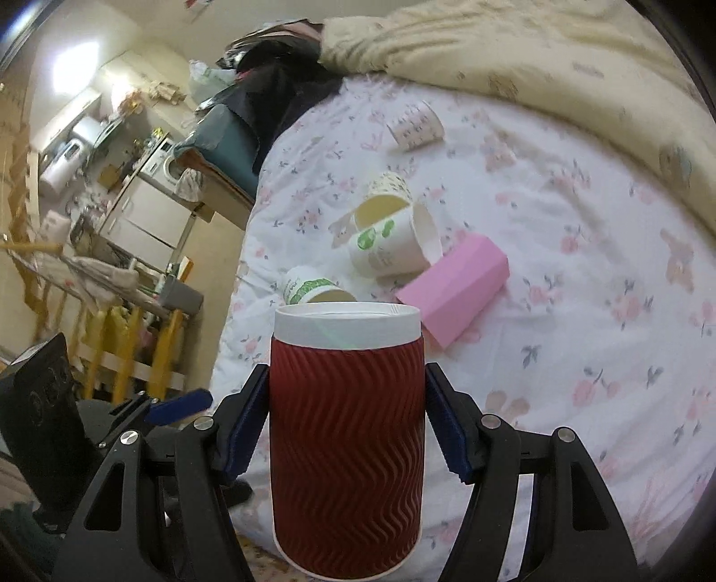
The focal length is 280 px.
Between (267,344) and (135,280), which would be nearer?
(267,344)

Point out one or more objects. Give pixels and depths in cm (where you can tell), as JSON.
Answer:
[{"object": "pink hexagonal carton", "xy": [457, 287], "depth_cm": 20.0}, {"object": "white band", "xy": [348, 332]}, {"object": "cream quilt", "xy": [537, 54]}]

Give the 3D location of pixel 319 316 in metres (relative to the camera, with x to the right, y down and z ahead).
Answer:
(-0.009, 0.006, 0.088)

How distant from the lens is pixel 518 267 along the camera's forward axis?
0.742ft

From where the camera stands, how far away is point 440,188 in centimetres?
31.6

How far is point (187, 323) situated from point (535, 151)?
5.915ft

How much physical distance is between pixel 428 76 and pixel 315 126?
291 mm

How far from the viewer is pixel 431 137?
1.133 ft

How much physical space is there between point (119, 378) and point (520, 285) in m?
1.773

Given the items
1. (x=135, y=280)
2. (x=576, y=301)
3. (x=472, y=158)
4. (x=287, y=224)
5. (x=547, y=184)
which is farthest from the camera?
(x=135, y=280)

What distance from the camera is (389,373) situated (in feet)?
0.275

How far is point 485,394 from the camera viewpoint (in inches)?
7.83

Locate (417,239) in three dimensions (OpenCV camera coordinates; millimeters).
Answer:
(60, -49, 227)

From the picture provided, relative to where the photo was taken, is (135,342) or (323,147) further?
(135,342)

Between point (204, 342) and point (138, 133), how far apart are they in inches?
100.49

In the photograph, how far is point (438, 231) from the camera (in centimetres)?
28.9

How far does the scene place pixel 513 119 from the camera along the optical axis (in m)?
0.280

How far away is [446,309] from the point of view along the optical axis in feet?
0.652
